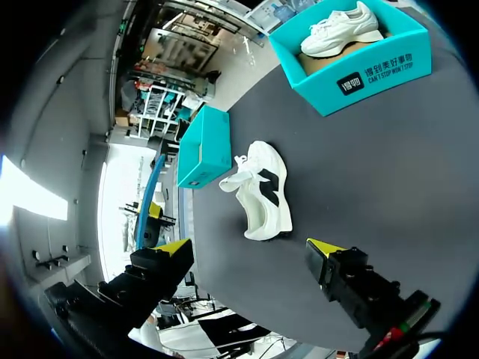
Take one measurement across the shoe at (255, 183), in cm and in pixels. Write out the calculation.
Real size ≈ 24.0 cm
Opposite edges: (242, 156), (281, 232)
Size in the image = √((281 - 242)² + (232 - 156)²) = 85 px
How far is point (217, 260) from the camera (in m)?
0.688
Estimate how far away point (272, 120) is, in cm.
48.9
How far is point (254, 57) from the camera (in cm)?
198.5
